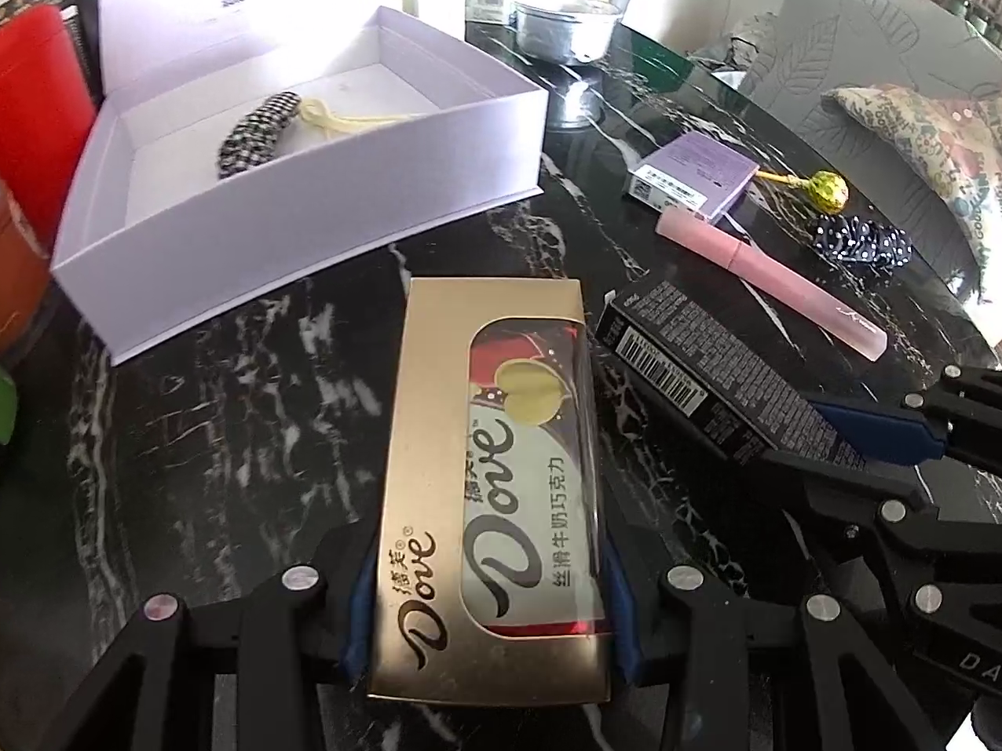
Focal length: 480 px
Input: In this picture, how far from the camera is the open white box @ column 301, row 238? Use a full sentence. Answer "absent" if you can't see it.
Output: The open white box @ column 301, row 238 appears at a camera distance of 18.3 cm.
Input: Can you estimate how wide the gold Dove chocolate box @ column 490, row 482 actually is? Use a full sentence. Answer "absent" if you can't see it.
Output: Width-wise, the gold Dove chocolate box @ column 490, row 482 comes in at 4.3 cm.
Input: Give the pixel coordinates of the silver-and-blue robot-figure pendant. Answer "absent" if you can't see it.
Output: absent
